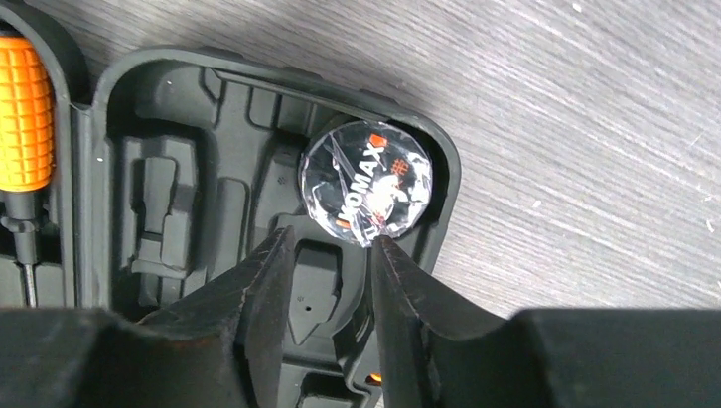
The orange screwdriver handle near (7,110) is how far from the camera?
5.7 in
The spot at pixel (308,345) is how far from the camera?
9.7 in
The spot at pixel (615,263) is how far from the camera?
9.5 in
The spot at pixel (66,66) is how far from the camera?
5.7 in
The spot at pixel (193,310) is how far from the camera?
3.1 in
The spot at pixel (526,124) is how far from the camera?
7.8 in
